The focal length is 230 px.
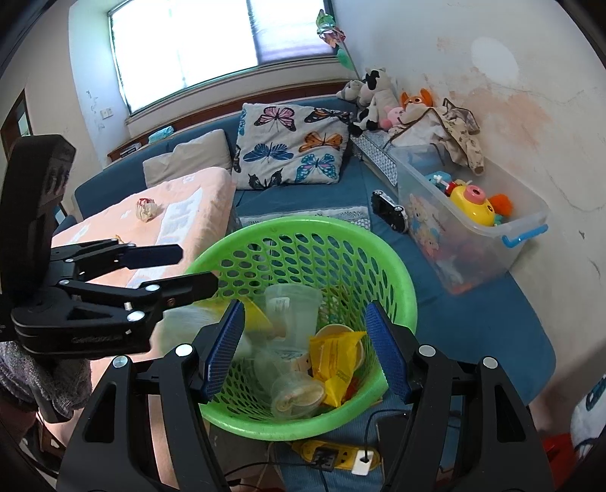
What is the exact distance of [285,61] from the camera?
1.505 meters

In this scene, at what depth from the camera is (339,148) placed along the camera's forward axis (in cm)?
112.2

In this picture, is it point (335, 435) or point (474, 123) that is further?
point (474, 123)

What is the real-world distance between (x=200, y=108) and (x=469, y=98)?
1.893 metres

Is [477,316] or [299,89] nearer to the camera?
[477,316]

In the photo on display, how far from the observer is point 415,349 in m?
0.072

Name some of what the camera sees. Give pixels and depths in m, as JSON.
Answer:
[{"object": "yellow wrapper", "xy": [333, 360], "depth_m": 0.240}]

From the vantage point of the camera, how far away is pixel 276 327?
0.300 metres

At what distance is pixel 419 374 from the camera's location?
6.4 cm

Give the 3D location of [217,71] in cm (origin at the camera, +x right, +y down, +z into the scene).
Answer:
(-75.8, -148.9, 150.1)

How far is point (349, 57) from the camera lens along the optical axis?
112.0cm

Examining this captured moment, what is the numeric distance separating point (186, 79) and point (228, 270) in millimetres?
2119

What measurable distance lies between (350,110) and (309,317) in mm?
1207

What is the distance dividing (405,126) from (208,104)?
1640mm

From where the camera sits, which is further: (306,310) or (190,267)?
(306,310)

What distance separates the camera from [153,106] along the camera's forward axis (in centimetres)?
150.2

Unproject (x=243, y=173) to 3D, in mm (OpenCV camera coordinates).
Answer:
(-317, -361, 1128)

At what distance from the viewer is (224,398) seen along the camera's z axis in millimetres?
195
